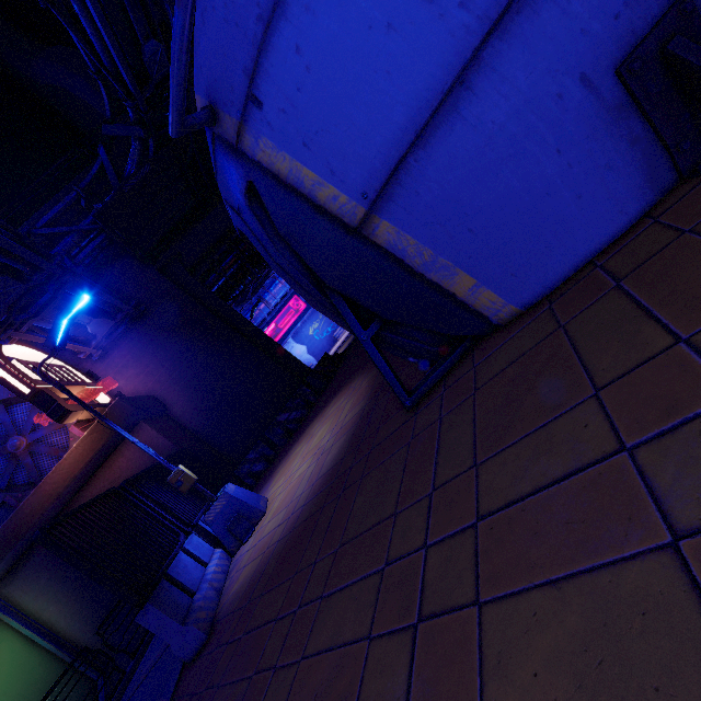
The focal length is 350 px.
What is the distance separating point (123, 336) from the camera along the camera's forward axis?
15.6 metres

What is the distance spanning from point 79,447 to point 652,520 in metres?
15.0

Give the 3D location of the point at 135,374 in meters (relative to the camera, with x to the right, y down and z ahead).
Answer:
(-9.54, 1.04, 15.54)

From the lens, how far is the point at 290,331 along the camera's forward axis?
3750 centimetres

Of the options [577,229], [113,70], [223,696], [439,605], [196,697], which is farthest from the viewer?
[113,70]

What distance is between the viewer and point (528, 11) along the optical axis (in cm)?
214

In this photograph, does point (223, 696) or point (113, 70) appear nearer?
point (223, 696)

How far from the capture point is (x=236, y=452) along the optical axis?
1596 centimetres

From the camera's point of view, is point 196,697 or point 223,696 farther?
point 196,697

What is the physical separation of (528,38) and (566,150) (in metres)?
0.72

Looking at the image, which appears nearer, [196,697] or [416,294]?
[416,294]

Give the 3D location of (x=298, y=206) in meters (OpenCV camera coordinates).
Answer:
(-0.50, -1.39, 3.38)

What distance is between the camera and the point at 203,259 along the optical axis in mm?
19594

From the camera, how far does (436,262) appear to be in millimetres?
3092

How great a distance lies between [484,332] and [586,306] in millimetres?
1241

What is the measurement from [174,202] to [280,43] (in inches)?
588

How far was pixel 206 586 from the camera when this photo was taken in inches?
236

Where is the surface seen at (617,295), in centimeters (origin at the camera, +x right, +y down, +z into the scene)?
(178, -37, 234)

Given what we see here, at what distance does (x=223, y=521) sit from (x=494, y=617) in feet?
23.8

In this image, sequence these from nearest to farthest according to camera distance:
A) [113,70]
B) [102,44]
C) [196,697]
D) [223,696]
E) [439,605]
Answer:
[439,605] < [223,696] < [196,697] < [102,44] < [113,70]

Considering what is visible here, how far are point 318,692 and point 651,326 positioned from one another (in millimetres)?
2953

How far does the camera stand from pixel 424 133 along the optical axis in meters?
2.54

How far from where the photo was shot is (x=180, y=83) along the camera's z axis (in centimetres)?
303
